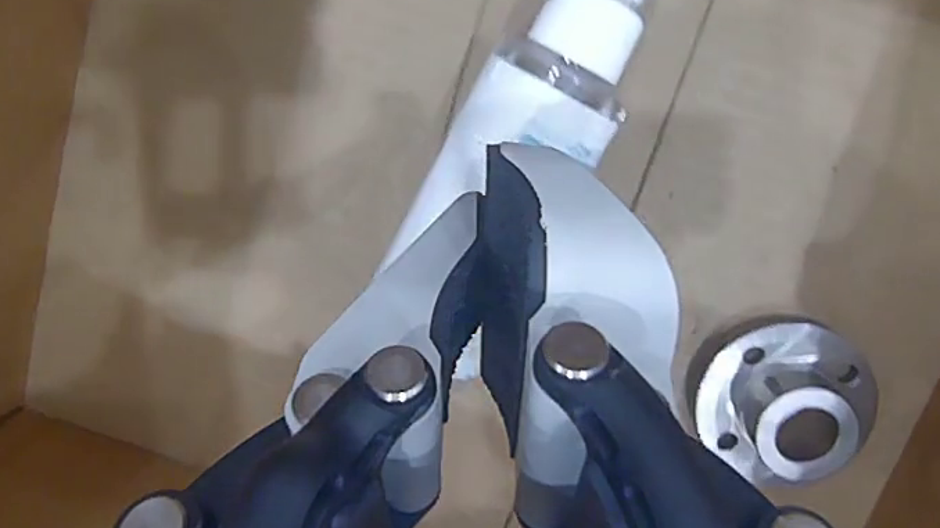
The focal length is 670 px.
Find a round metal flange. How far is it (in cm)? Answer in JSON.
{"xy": [779, 392], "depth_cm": 19.0}
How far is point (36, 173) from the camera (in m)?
0.202
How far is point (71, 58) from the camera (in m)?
0.201
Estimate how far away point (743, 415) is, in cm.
19.6
